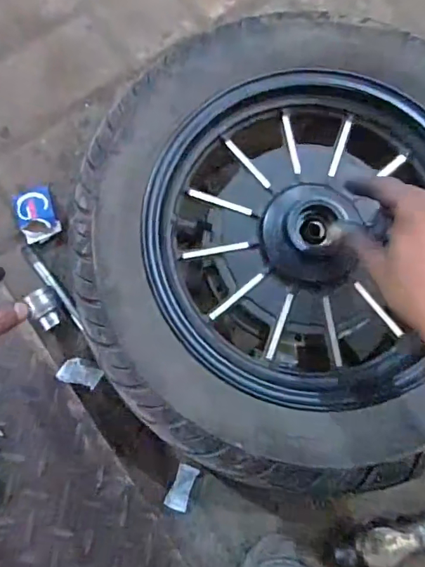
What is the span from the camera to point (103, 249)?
1.393ft

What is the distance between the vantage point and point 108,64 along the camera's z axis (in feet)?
1.835

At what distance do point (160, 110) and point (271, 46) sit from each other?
130 millimetres

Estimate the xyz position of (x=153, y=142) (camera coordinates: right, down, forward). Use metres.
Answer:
(-0.055, -0.131, 0.434)

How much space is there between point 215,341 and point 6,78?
0.413 metres

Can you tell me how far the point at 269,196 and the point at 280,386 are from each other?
18.4 cm

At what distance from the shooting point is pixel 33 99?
0.558 m

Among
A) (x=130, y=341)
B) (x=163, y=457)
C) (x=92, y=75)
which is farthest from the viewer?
(x=92, y=75)

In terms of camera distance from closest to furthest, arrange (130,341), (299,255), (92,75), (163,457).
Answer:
(130,341)
(299,255)
(163,457)
(92,75)

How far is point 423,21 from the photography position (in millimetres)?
574

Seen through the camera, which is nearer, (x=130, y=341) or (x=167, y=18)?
(x=130, y=341)

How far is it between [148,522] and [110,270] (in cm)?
26.9

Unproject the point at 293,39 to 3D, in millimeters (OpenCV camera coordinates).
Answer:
(79, -239, 456)

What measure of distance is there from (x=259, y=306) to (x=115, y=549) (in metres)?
0.290

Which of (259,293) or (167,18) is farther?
(167,18)

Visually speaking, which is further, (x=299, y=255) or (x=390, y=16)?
(x=390, y=16)

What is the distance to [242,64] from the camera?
1.492 feet

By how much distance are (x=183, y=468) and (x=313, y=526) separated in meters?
0.142

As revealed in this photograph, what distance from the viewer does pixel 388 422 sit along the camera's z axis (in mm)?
408

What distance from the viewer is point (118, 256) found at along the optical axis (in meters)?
0.427

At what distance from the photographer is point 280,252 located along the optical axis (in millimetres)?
460

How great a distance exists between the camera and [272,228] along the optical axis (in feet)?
1.525

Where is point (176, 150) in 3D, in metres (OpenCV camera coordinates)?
(-0.035, -0.129, 0.452)
